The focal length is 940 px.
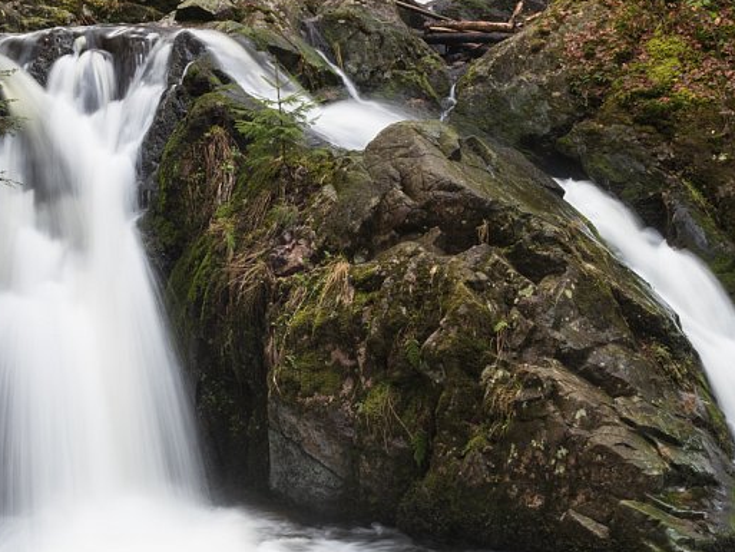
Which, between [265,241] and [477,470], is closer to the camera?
[477,470]

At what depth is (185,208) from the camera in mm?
9101

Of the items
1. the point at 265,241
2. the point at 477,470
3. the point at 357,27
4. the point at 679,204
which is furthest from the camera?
the point at 357,27

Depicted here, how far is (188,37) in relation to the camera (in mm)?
10835

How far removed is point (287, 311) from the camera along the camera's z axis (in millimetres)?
7633

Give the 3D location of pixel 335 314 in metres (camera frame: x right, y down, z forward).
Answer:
(-0.25, 0.31, 7.35)

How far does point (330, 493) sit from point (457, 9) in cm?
1085

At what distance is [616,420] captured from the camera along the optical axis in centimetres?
655

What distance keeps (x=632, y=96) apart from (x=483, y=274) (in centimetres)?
425

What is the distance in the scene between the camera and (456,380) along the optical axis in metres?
6.87

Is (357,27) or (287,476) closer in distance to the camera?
(287,476)

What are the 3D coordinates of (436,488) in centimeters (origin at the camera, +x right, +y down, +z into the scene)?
(50, 155, 687)

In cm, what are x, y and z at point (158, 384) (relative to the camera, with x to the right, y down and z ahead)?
(-191, 99, 848)

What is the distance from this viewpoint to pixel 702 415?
715cm

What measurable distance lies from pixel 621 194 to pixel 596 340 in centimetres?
338

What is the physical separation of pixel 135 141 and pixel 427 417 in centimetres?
493

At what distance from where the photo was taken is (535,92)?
10.9m

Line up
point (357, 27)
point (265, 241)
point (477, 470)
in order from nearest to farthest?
point (477, 470)
point (265, 241)
point (357, 27)

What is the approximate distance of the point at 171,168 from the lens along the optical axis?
927cm

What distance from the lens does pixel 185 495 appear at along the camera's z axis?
8.00 meters

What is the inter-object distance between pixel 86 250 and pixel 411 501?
4.31 metres

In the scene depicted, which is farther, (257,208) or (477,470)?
(257,208)

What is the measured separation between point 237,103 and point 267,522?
4034 mm
